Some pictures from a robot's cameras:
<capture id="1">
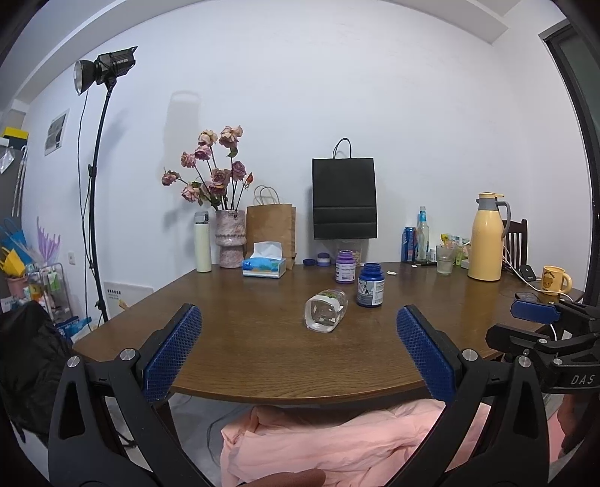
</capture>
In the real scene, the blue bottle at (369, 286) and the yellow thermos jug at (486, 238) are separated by 51.2 cm, point to point.
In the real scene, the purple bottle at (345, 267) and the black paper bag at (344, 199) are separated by 30.8 cm, point to point.
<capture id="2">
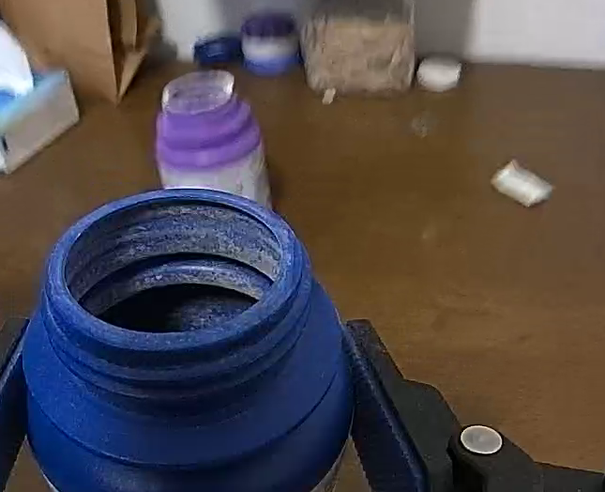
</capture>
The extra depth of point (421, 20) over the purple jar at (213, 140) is 23.9 cm.
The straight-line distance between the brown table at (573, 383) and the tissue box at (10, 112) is 46.9 cm.
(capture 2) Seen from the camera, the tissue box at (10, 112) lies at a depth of 44.4 cm.
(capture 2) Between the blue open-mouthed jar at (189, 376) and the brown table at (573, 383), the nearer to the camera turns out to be the blue open-mouthed jar.
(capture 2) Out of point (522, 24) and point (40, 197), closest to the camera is point (40, 197).
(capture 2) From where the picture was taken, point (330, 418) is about 9.6 cm away.
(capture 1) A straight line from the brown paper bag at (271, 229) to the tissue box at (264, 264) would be 21.0 cm long.
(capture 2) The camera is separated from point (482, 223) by 36.6 cm.
